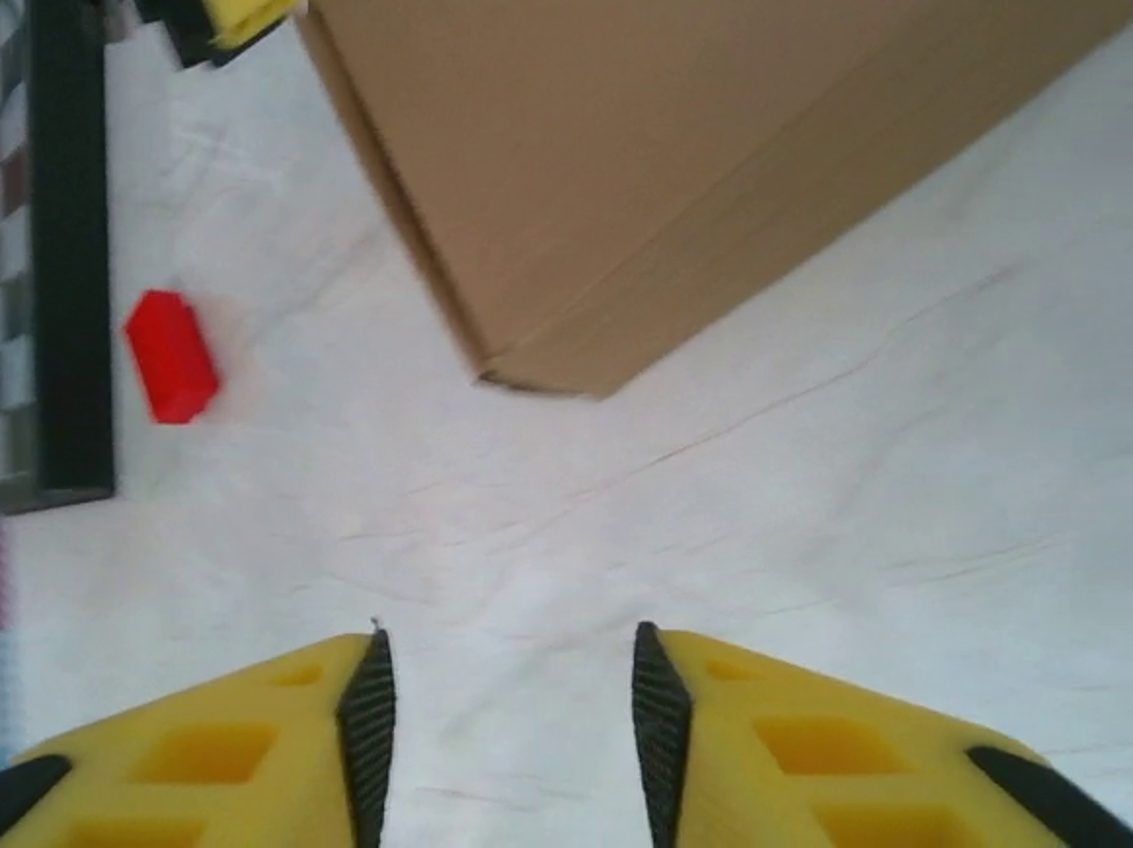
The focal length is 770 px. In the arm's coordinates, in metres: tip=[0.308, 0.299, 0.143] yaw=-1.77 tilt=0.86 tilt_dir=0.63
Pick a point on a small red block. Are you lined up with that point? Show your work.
Small red block: pixel (172, 355)
Where the gripper would land if lowered vertically: (857, 547)
Gap right in the picture ≈ -0.302 m
Gap up in the picture ≈ 0.073 m
Picture right, in the arm's axes = (cos(yaw), sin(yaw)) = (cos(-1.77), sin(-1.77)) = (-0.198, -0.980)
Picture up, in the arm's axes = (-sin(yaw), cos(yaw)) = (0.980, -0.198)
Move = gap right · picture right + gap up · picture up = -0.302 · (-0.198, -0.980) + 0.073 · (0.980, -0.198) = (0.131, 0.282) m
Goal = tip + move = (0.308, 0.299) + (0.131, 0.282) = (0.439, 0.581) m
Length of the move = √(0.131² + 0.282²) = 0.311 m
Lined up (within 0.02 m)? 0.311 ≥ 0.02, so no
